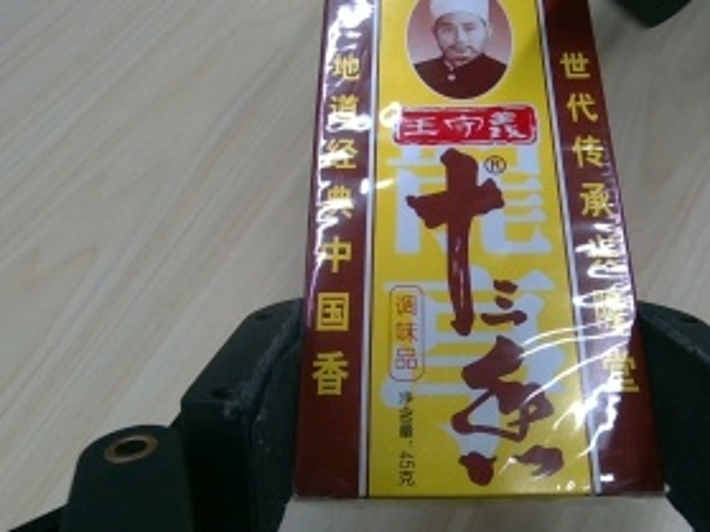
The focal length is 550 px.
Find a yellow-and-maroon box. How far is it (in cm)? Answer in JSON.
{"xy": [474, 393], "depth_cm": 8.0}
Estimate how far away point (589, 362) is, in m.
0.082
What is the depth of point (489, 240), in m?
0.088
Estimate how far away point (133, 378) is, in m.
0.171
